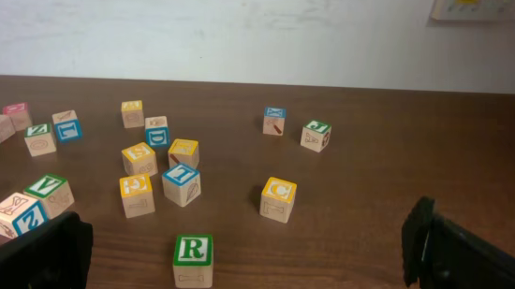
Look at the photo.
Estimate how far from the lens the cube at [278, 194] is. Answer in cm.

30.6 centimeters

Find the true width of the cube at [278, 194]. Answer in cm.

3.3 centimeters

